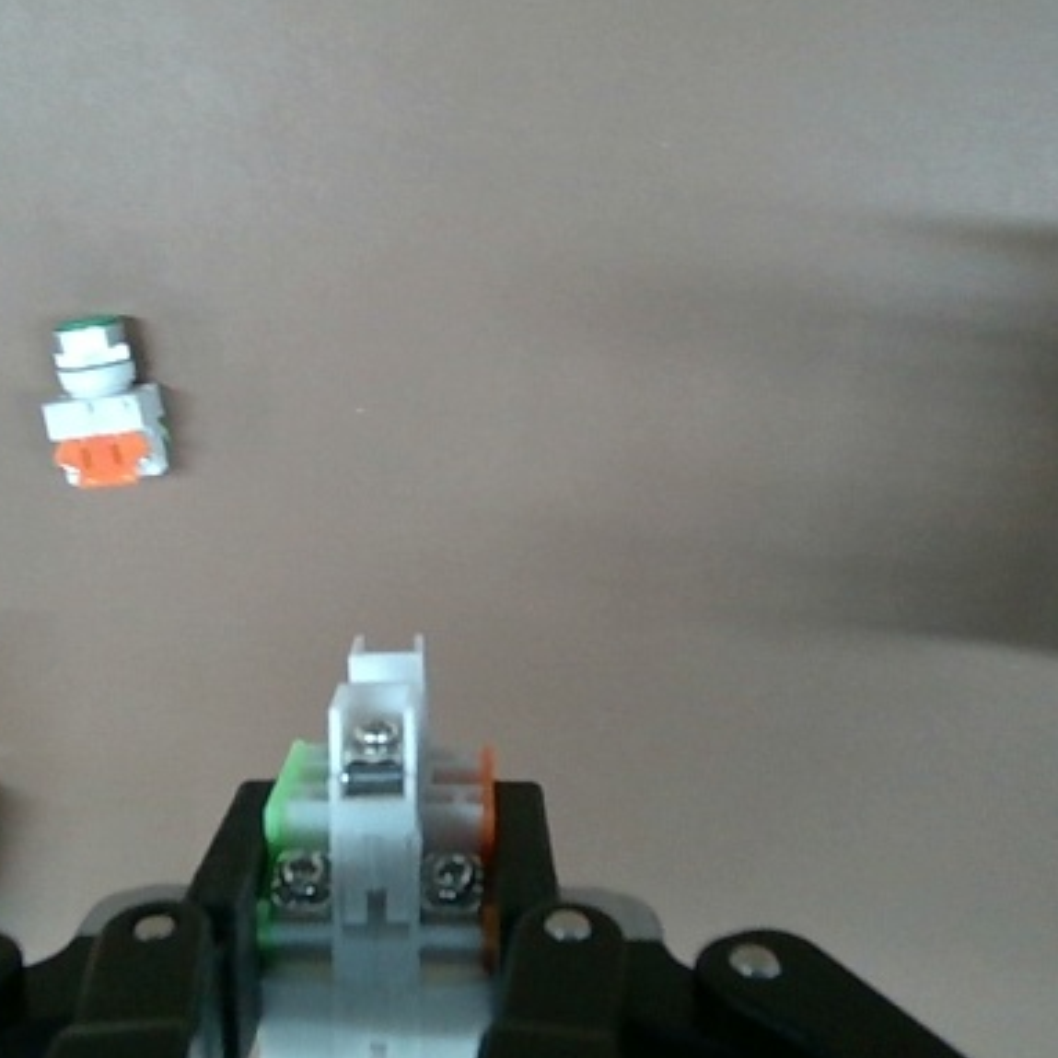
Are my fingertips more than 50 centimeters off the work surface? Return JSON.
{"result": false}
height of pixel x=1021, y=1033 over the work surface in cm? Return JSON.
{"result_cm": 0.0}
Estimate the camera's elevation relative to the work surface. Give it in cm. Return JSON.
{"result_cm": 42.1}
